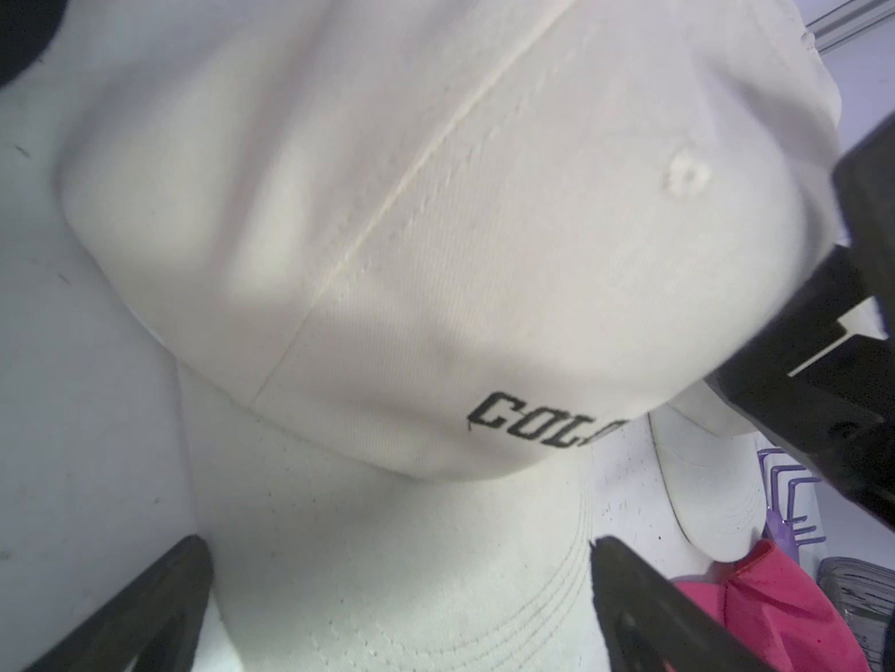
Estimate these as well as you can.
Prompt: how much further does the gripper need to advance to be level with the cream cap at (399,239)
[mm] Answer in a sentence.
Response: The remaining forward travel before the fingers are even with the cream cap at (399,239) is 10 millimeters.

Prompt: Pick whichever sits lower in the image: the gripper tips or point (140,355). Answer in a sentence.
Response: The gripper tips are lower in the image.

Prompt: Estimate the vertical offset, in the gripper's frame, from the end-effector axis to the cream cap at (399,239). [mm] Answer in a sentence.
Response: In gripper coordinates, the vertical correction needed to align with the cream cap at (399,239) is 71 millimeters up.

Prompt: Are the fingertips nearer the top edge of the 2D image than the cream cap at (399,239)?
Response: No.

